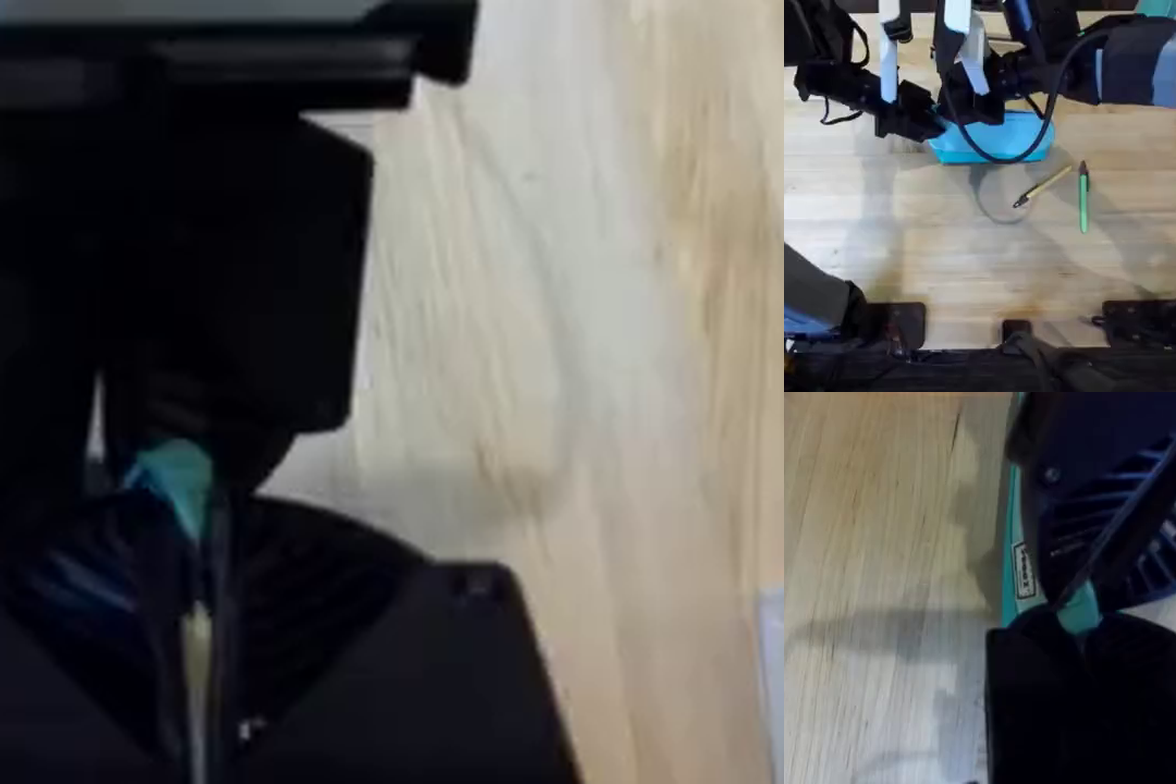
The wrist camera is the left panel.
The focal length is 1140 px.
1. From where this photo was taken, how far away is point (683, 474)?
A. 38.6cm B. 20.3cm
A. 38.6cm
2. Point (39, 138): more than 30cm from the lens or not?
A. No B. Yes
A. No
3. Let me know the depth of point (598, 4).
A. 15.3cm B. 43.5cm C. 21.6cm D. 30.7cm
B. 43.5cm
